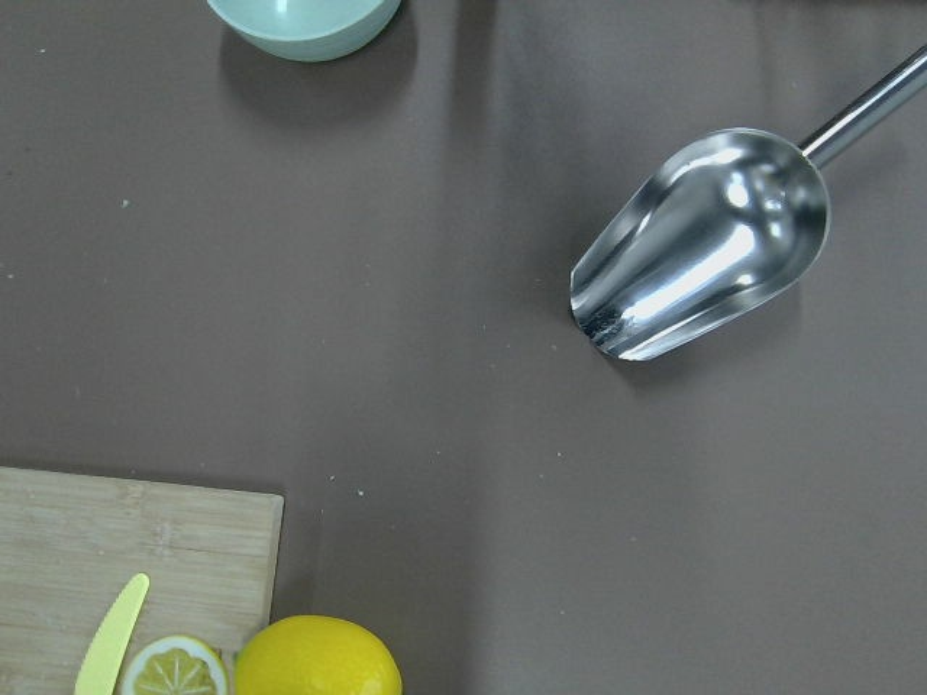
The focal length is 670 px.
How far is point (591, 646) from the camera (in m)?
0.372
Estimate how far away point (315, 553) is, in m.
0.394
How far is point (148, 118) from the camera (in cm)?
45.6
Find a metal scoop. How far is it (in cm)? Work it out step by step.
Position in the image: (729, 223)
Edges: (725, 131), (798, 277)
Size in the image = √((798 - 725)² + (277 - 131)²) = 163 px
Actual size ≈ 9.1 cm
Distance = focal length × actual size / size in the image = 670 × 9.1 / 163 = 37.4 cm
